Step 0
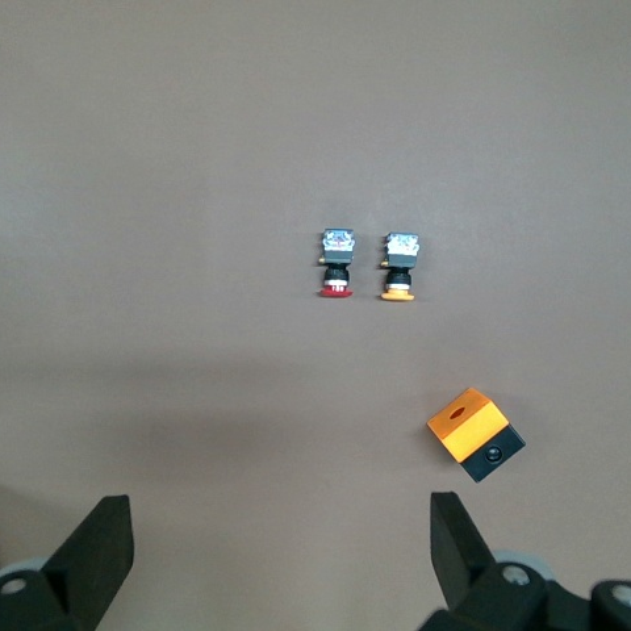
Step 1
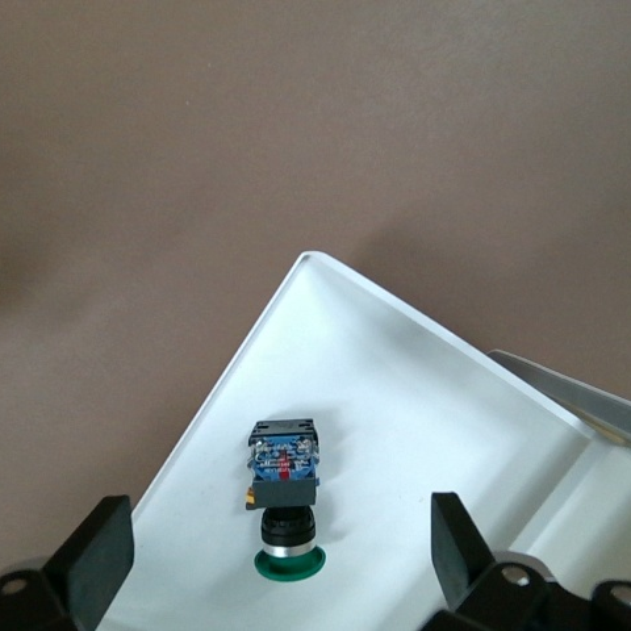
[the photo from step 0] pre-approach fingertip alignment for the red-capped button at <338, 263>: right 43 mm, up 72 mm
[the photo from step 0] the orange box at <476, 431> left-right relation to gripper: right
